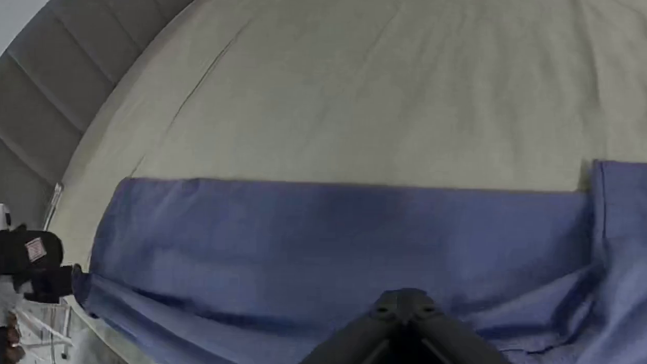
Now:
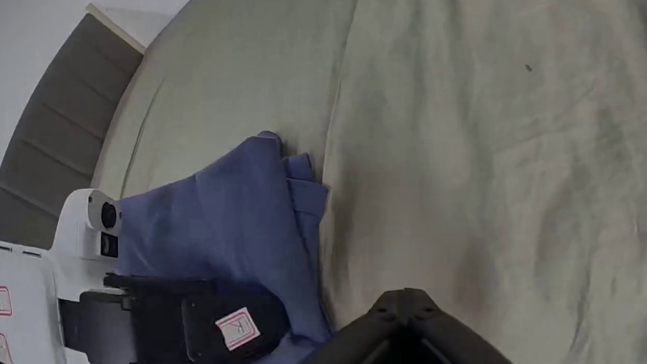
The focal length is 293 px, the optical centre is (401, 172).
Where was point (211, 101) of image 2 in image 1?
[375, 70]
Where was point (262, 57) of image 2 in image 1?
[465, 52]
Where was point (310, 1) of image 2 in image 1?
[519, 19]
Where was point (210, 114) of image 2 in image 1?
[377, 86]
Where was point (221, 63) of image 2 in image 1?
[383, 29]
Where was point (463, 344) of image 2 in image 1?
on the gripper
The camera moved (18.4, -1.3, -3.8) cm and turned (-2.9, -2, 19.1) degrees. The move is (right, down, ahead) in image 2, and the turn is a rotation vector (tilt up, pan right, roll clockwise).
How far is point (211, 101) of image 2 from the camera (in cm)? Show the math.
Match in image 1: (375, 70)
Lens distortion: too large to triangulate
Depth: about 30.5 cm
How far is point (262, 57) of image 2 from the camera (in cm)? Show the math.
Match in image 1: (465, 52)
Lens distortion: too large to triangulate
Depth: about 29.3 cm
